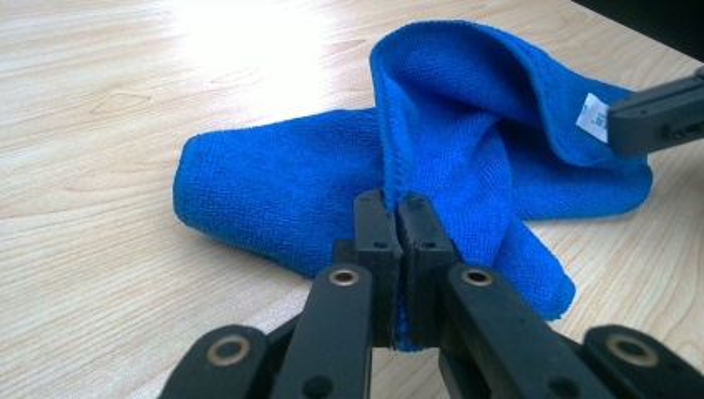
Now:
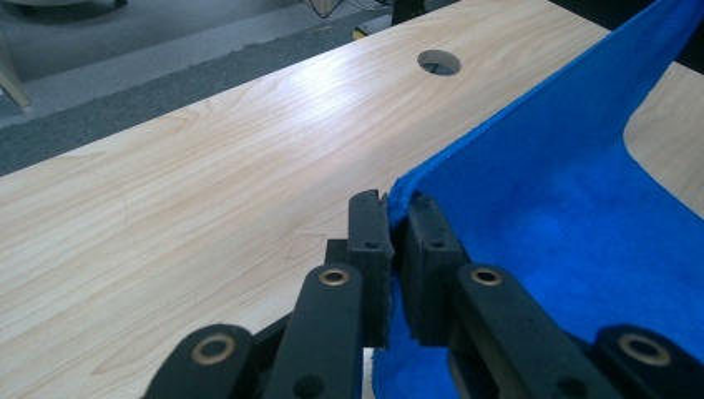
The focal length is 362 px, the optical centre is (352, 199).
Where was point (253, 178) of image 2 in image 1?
[82, 42]
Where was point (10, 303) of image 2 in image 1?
out of view
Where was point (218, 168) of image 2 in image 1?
[40, 29]
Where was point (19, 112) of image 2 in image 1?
out of view
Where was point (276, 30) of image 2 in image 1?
hidden
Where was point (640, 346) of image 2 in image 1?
on the gripper
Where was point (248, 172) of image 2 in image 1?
[78, 36]
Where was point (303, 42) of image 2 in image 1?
hidden
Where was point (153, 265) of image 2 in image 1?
out of view
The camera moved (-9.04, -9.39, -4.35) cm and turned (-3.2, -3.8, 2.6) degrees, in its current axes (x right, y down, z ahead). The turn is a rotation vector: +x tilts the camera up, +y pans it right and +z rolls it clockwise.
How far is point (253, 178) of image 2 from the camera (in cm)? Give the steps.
Match in image 1: (82, 42)
Lens distortion: small
Without the rotation = (82, 42) rotated by (3.2, 3.8, -2.6) degrees = (105, 37)
Shift in x = 105 - 253 = -148 px
Pixels from centre = 105 - 352 = -247 px
Depth = (focal length * move right - pixels from centre * move ahead) / shift = (362 * (-9.04) - (-247) * (-4.35)) / (-148) = (-3272.48 - 1074.45) / (-148) = -4346.93 / (-148) = 29.4 cm
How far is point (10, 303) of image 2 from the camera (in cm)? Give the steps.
Match in image 1: out of view, so can't triangulate
Depth ≈ 21.9 cm
